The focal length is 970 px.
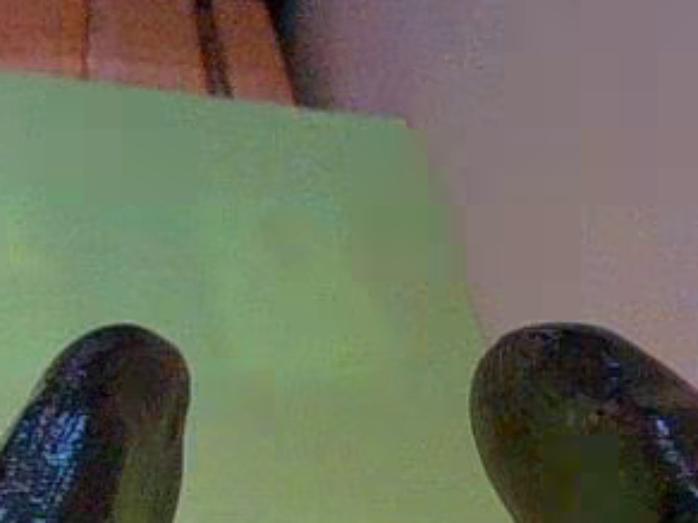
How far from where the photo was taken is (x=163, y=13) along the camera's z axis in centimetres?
87.0

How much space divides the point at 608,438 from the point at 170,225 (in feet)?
1.307

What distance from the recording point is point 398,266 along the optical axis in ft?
1.578

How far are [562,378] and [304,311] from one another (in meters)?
0.349

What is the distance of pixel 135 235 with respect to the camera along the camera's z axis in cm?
44.9

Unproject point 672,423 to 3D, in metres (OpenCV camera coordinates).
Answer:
(0.025, 0.013, 0.078)

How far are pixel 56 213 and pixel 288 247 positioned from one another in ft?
0.366

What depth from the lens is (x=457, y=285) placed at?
479mm

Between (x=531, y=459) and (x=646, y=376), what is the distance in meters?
0.014

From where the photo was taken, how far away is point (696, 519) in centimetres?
6.9

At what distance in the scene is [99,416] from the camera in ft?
0.246

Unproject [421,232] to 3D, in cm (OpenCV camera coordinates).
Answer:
(3.7, -1.4, 50.8)

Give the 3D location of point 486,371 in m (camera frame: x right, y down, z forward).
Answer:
(0.014, 0.012, 0.104)

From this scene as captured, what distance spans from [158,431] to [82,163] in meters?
0.421

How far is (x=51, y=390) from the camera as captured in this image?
0.079 m

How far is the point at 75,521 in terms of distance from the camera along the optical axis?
64 mm

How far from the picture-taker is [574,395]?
0.087 meters
